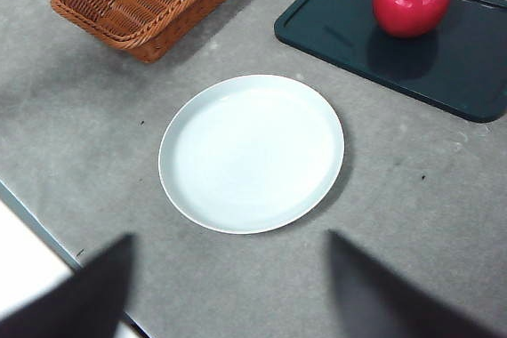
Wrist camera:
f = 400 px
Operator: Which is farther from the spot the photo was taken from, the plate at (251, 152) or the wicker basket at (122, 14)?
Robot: wicker basket
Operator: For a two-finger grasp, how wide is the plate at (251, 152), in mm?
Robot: 183
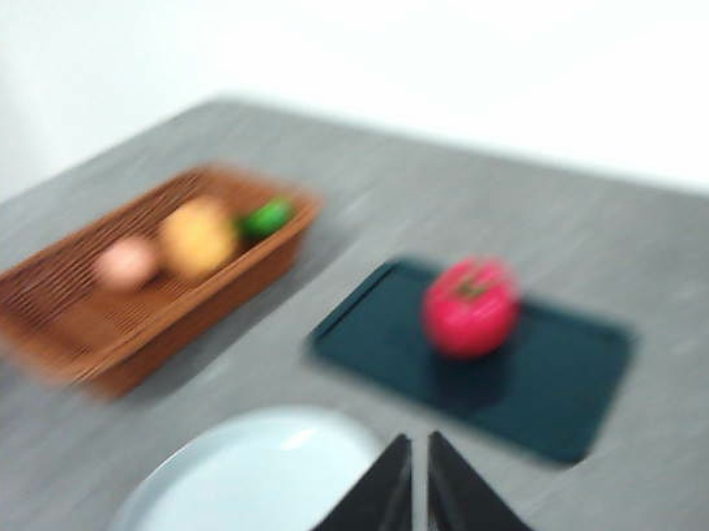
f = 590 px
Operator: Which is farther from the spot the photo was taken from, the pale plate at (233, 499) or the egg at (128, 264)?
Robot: egg
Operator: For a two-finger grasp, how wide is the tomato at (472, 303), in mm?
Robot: 84
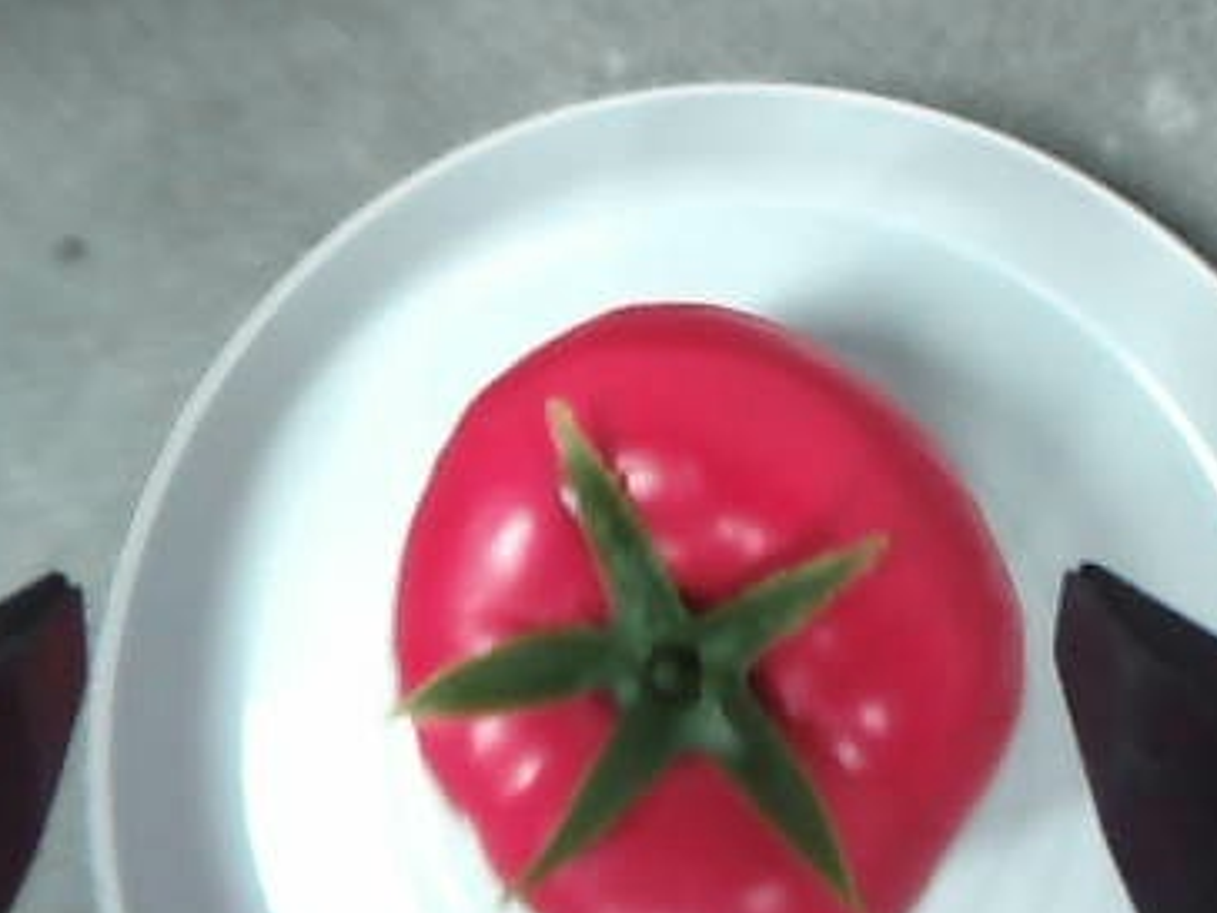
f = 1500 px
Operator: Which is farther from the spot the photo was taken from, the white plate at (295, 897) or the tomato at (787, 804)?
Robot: white plate
